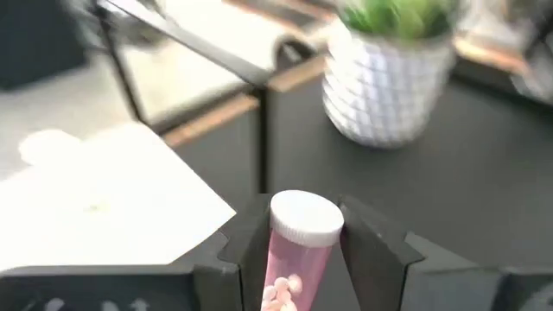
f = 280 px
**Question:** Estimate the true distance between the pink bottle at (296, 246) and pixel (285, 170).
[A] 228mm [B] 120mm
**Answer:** A

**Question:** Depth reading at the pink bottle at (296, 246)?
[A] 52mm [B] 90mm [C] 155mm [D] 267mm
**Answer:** B

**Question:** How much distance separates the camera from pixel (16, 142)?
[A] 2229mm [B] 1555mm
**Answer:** B

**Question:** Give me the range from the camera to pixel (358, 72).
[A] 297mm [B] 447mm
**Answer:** A

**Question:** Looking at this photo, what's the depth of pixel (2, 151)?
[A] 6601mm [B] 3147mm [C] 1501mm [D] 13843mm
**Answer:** C

